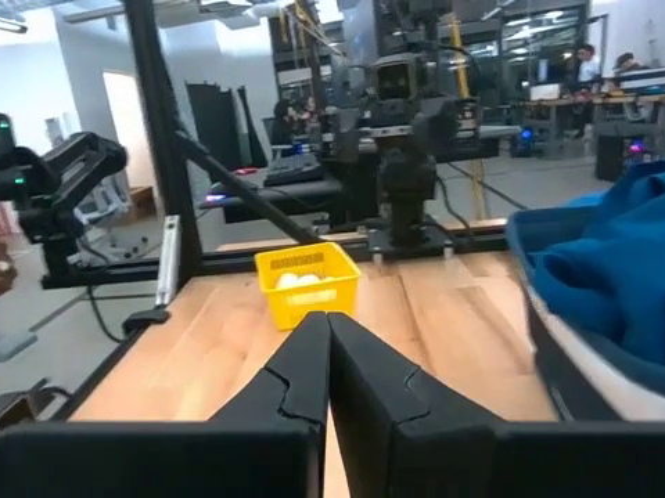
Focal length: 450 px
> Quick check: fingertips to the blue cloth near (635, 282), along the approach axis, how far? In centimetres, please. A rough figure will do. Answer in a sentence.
The fingertips would draw even with the blue cloth near (635, 282) after a forward move of 7 centimetres.
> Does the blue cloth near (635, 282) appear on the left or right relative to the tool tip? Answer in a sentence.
The lateral correction needed for the blue cloth near (635, 282) is to the right.
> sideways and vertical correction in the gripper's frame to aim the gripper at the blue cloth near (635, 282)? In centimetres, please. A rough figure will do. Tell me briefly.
Move the gripper 13 centimetres right and 2 centimetres down.
